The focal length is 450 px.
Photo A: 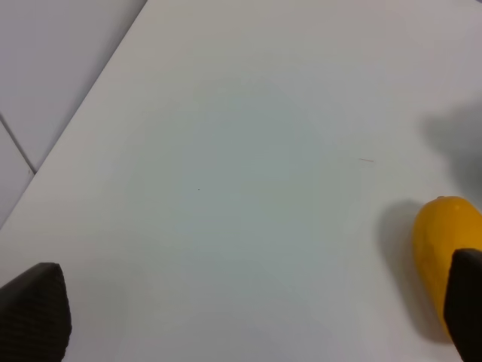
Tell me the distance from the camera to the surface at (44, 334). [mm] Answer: 106 mm
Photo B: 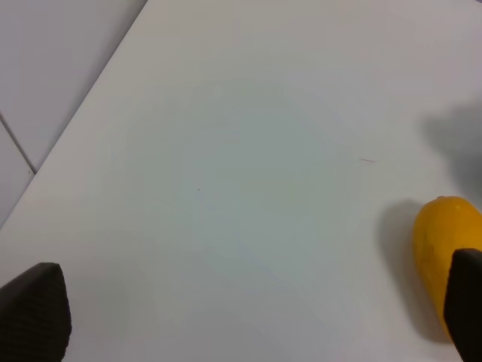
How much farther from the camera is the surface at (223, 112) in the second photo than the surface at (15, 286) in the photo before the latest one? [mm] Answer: 272 mm
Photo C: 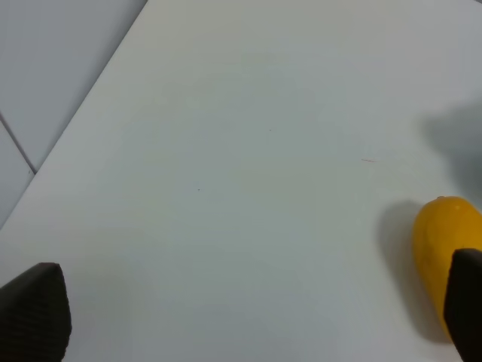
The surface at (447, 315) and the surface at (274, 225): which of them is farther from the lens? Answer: the surface at (274, 225)
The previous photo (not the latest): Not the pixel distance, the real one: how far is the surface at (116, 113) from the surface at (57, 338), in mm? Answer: 279 mm
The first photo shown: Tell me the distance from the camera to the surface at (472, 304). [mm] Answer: 110 mm
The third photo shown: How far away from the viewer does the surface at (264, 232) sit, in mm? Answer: 411 mm
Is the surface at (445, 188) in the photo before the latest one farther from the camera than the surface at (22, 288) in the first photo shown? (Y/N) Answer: Y
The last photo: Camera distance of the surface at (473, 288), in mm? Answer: 108 mm
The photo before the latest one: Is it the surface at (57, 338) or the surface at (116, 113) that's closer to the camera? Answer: the surface at (57, 338)
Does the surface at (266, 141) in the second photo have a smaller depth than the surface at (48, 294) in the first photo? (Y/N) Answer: N
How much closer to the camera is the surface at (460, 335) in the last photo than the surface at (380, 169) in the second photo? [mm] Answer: 236 mm
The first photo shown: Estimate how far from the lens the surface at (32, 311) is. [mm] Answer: 100 mm
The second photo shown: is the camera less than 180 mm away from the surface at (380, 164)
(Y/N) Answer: N
